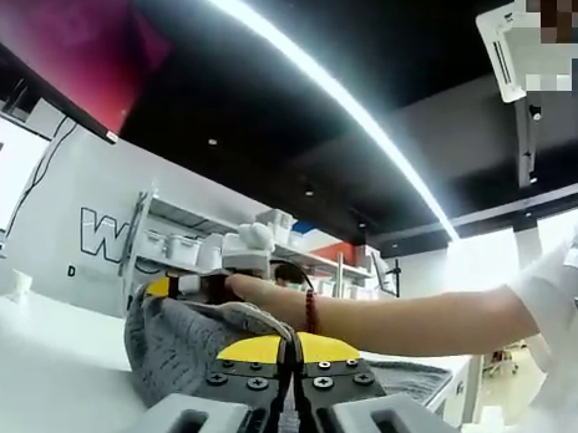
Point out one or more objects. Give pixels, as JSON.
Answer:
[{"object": "grey towel", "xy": [175, 342]}]

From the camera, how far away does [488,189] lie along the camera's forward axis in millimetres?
3648

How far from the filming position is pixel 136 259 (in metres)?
2.378

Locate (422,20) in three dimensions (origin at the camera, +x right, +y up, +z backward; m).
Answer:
(1.186, 1.721, -1.603)

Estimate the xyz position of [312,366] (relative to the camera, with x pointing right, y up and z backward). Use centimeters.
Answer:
(0.8, -5.1, -7.9)

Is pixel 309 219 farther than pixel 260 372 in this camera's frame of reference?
Yes

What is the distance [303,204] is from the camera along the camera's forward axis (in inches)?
174.30

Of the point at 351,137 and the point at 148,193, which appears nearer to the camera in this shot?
the point at 148,193

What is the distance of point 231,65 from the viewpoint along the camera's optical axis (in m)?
2.295

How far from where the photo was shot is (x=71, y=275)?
1849mm

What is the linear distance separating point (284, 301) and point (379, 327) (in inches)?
4.19

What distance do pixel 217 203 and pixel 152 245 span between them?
134.3cm

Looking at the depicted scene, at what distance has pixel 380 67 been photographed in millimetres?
2211

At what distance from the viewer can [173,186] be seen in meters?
3.075

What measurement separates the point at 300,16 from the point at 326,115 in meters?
1.213

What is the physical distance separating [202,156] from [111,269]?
189.2 centimetres

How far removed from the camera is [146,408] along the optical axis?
7.45 inches

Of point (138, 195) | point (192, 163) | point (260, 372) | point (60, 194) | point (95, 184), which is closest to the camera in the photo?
point (260, 372)
